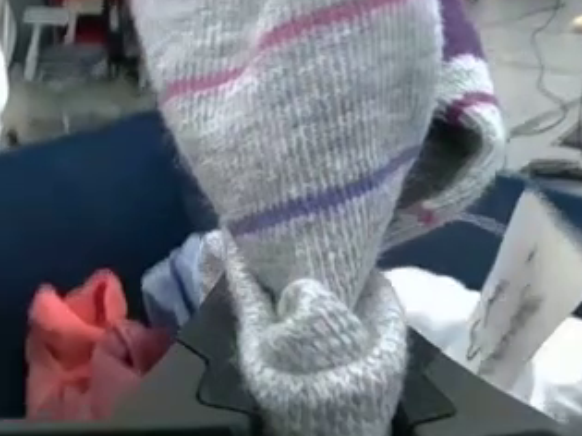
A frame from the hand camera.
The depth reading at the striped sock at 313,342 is 0.065 m.
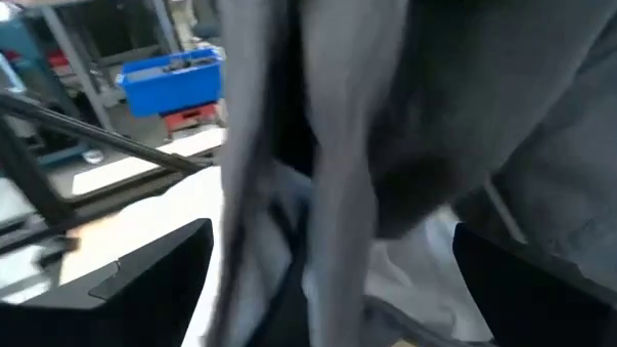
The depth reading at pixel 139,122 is 2.157 m.
